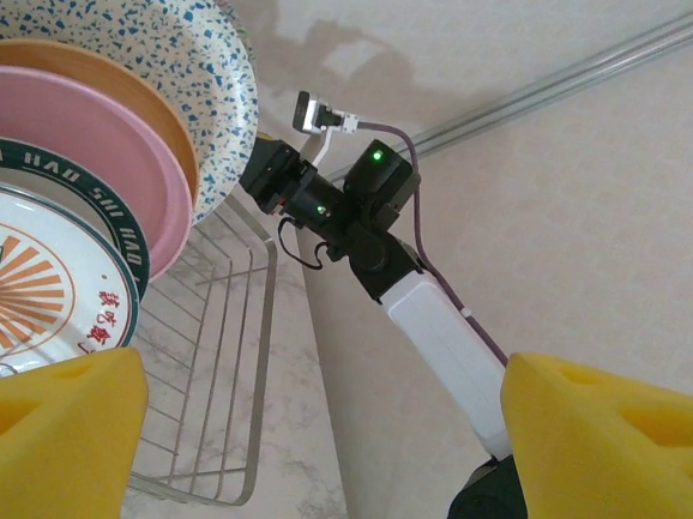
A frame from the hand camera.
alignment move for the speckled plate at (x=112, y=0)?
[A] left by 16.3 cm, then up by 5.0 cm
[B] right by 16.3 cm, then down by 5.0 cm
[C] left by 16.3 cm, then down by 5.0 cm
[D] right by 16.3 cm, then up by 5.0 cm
[A] left by 16.3 cm, then up by 5.0 cm
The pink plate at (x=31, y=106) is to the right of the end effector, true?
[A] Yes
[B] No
[B] No
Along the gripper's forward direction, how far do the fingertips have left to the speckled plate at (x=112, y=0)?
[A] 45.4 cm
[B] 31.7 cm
[B] 31.7 cm
